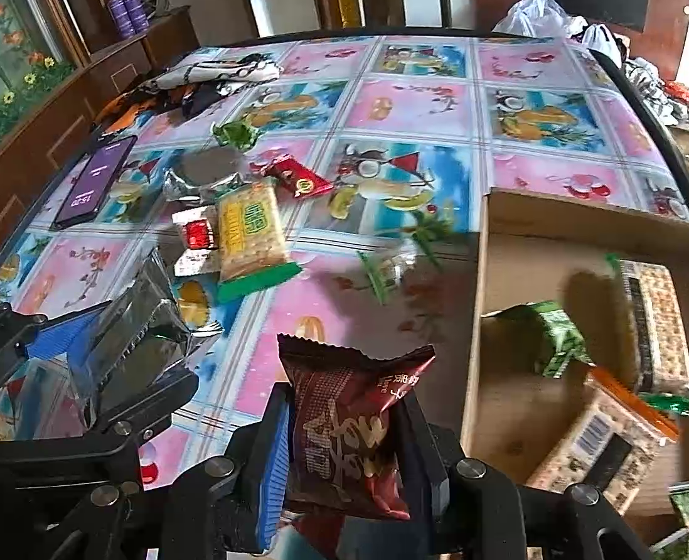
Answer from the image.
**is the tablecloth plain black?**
no, it's colourful with fruit and flower pictures on it.

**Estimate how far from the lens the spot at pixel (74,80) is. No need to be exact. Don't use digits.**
Forty inches

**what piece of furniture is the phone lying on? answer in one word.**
table

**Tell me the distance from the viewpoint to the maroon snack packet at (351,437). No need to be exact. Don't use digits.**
Four inches

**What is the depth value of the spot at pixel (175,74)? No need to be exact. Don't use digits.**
Eighteen inches

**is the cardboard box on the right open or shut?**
the cardboard box is open.

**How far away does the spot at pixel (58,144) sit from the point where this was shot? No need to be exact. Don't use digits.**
Forty inches

